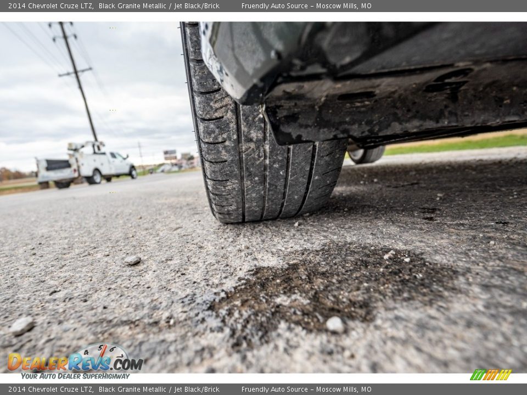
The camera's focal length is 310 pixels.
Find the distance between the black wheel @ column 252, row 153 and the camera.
55.7 cm
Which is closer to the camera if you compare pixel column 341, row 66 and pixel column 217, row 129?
Pixel column 341, row 66
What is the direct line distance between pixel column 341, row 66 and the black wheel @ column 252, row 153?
27.9 cm
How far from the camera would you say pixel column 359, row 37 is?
28.6 cm
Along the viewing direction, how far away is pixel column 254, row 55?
30.9 cm
